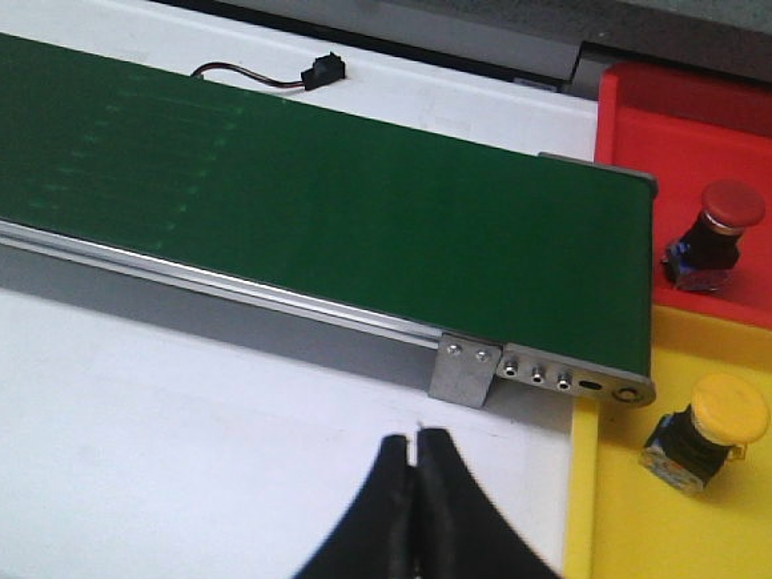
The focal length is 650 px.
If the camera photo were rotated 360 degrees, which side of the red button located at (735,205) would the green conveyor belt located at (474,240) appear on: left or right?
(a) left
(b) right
(a)
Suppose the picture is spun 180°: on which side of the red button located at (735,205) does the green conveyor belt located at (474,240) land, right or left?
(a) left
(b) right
(b)
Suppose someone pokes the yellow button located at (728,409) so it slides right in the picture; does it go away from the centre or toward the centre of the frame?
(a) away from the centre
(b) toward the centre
(a)
